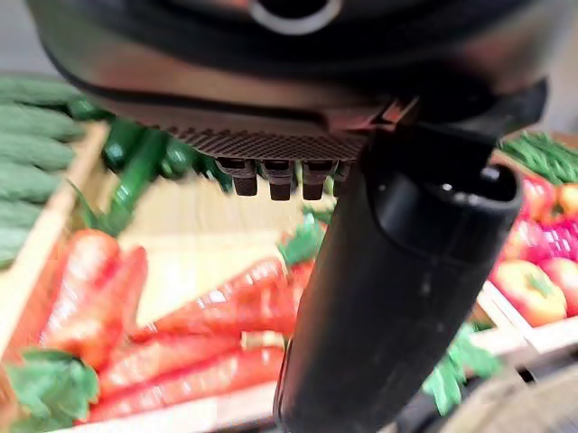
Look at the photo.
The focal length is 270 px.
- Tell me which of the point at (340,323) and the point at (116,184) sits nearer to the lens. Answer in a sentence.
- It looks like the point at (340,323) is nearer.
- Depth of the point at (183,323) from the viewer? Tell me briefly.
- Maybe 0.222 metres.
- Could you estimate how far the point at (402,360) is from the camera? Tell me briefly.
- About 0.075 metres.
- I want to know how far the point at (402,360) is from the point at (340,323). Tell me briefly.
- 0.019 metres or so.
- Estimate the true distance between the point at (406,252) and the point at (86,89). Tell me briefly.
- About 0.073 metres.
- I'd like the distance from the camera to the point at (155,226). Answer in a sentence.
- Its depth is about 0.337 metres.
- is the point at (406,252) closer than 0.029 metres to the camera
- nope
